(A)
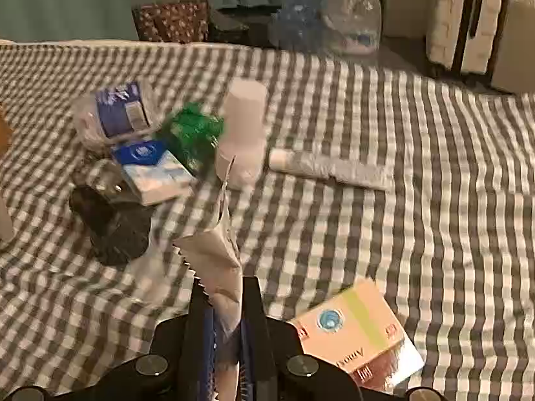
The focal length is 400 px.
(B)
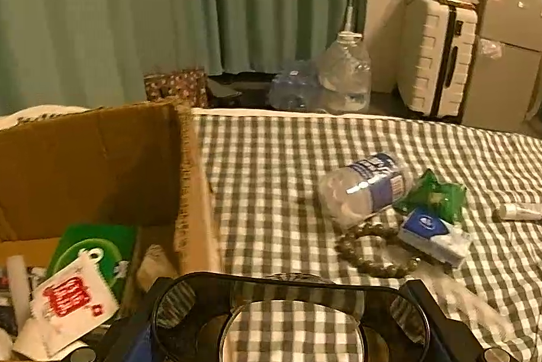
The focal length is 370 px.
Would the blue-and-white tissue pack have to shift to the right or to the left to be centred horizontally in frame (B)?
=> left
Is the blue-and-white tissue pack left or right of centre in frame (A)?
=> left
